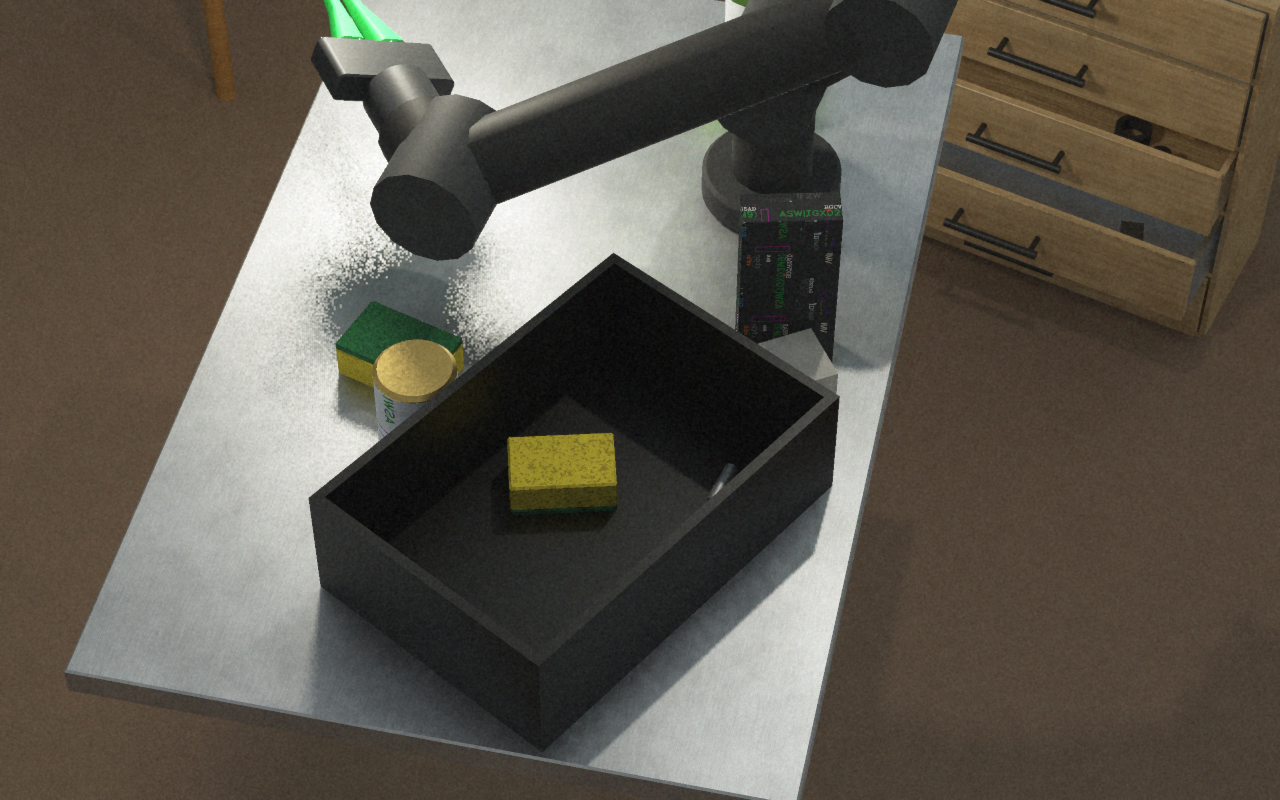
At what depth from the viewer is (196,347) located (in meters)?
3.72

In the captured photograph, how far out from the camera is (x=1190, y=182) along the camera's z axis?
11.426 ft

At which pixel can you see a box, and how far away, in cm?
[789,265], 249.3 cm

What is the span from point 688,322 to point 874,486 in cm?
111.9

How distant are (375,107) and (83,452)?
116.3cm

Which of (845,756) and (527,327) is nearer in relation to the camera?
(527,327)

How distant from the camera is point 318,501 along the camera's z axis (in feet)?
7.65

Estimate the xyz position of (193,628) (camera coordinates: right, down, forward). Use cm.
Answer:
(-38.0, 19.4, 239.5)

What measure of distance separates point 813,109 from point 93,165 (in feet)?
5.42

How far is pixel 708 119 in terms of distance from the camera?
8.268 ft

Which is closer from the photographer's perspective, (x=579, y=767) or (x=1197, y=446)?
(x=579, y=767)

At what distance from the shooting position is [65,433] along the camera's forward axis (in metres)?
3.62

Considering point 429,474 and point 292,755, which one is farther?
point 292,755

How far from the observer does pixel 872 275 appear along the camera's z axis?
2.67 metres

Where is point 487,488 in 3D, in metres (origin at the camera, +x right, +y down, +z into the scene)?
(-0.135, 0.078, 2.494)

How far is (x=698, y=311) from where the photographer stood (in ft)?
8.12

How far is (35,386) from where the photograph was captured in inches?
144.59

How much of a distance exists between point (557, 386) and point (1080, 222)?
47.68 inches
